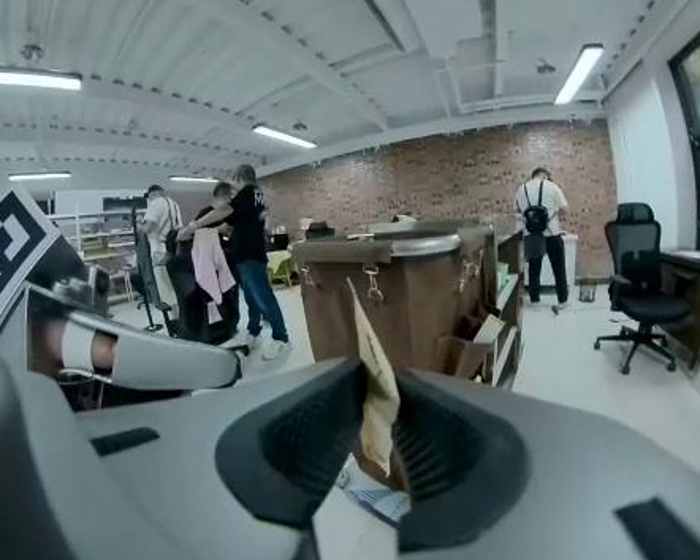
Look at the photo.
Is the camera closer to the cart seen at x=399, y=288 than to pixel x=220, y=97?
Yes
For this image, determine the depth of pixel x=346, y=244.
40 cm
